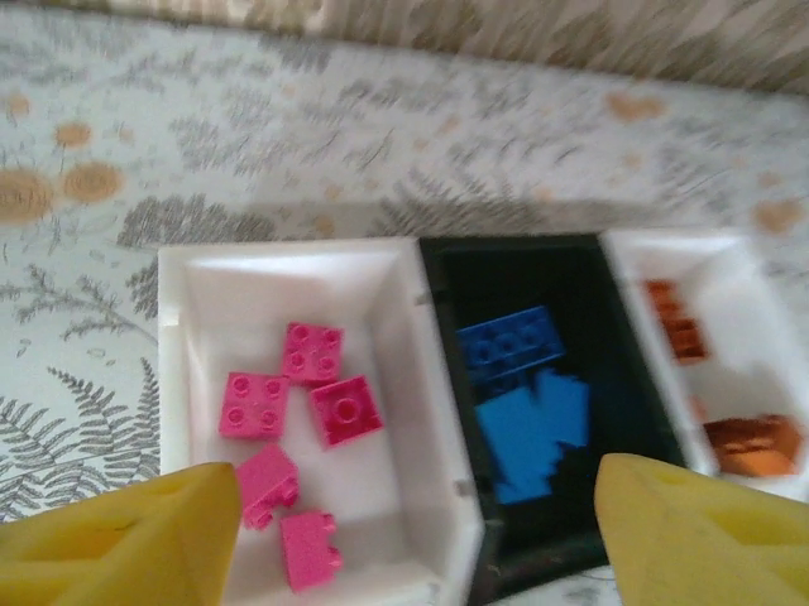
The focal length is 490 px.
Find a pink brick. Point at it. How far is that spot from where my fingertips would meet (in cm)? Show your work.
Where the fingertips would meet: at (418, 483), depth ≈ 9.4 cm
Pink brick: at (254, 403), depth ≈ 25.2 cm
Ahead = object depth − fingertip depth = 25.2 − 9.4 = 15.8 cm
Right of the fingertips ≈ -8.1 cm
Down from the fingertips ≈ 1.7 cm
Total distance = √(ahead² + right² + down²) = √(15.8² + (-8.1)² + 1.7²) = 17.8 cm
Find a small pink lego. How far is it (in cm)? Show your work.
Pixel: (312, 562)
Edge pixels: (284, 555), (333, 547)
Span in the image = √((333 − 284)² + (555 − 547)²) = 50 px
Physical span ≈ 2.2 cm
Distance from the camera = focal length × physical span ÷ span in the image = 490 × 2.2 ÷ 50 = 21.6 cm
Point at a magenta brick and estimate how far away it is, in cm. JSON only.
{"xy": [268, 476], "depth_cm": 23.3}
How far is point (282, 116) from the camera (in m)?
0.36
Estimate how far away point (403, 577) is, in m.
0.23
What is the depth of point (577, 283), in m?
0.30
